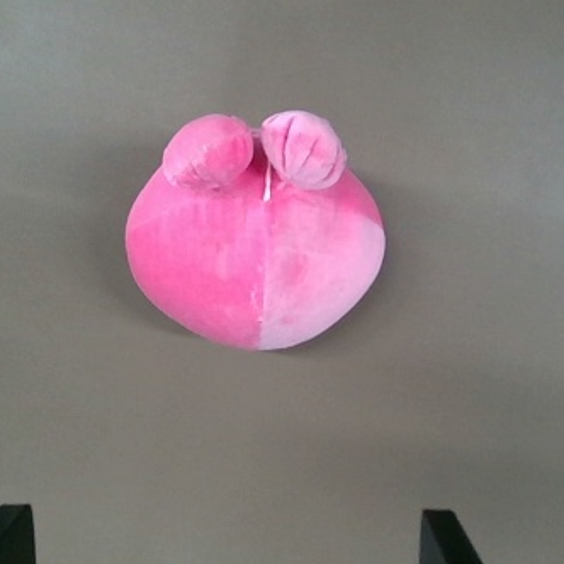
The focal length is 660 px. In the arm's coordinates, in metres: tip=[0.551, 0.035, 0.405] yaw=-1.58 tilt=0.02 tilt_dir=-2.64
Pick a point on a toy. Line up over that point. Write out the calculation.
Toy: pixel (257, 240)
Where the gripper would land: (253, 318)
Offset right in the picture ≈ 0.005 m
Offset up in the picture ≈ 0.053 m
Picture right, in the arm's axes = (cos(yaw), sin(yaw)) = (cos(-1.58), sin(-1.58)) = (-0.009, -1.000)
Picture up, in the arm's axes = (-sin(yaw), cos(yaw)) = (1.000, -0.009)
Move = offset right × picture right + offset up × picture up = 0.005 × (-0.009, -1.000) + 0.053 × (1.000, -0.009) = (0.053, -0.005) m
Target = tip + move = (0.551, 0.035) + (0.053, -0.005) = (0.604, 0.030) m
Length of the move = √(0.053² + (-0.005)²) = 0.053 m
Lined up already (within 0.02 m)? 0.053 ≥ 0.02, so no
